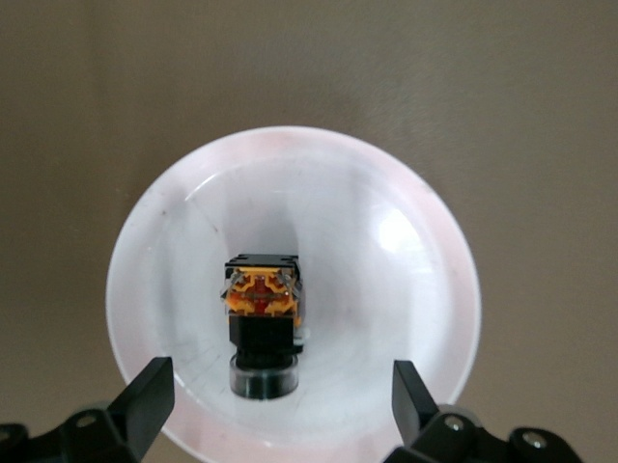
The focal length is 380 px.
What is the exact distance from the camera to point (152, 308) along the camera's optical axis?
0.202m

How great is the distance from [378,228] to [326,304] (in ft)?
0.161

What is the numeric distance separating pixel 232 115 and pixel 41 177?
11.1 cm

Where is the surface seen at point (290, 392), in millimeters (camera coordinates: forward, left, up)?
(182, 10, -78)

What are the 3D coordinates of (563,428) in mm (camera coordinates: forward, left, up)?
(207, -141, -110)

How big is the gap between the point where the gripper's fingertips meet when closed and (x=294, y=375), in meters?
0.023

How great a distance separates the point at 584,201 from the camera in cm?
18.7

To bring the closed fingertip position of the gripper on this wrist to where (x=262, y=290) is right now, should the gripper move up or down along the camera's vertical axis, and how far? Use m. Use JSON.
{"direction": "up", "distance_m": 0.033}

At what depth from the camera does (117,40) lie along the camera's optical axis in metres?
0.187

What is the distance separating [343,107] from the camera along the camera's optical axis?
0.613 ft

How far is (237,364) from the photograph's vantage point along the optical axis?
18.1 cm

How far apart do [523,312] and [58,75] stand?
274mm

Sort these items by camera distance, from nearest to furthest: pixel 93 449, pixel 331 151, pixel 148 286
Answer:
pixel 93 449, pixel 331 151, pixel 148 286

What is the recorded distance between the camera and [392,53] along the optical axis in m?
0.181

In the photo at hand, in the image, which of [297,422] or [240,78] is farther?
[297,422]

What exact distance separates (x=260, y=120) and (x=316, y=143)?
0.112 feet

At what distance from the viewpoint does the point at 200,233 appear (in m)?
0.197

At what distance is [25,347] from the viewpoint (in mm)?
217

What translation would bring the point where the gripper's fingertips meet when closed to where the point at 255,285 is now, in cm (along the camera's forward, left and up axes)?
(1.2, 1.6, 3.5)

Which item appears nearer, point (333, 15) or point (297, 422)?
point (333, 15)

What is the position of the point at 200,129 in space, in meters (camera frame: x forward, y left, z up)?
(0.192, 0.057, 0.053)

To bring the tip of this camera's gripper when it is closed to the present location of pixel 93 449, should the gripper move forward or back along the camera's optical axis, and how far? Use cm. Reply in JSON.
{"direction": "back", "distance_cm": 6.9}

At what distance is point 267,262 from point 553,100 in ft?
0.527

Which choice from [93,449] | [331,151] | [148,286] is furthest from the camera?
[148,286]

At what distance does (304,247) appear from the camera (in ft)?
0.641

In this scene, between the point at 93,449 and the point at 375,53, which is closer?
the point at 93,449
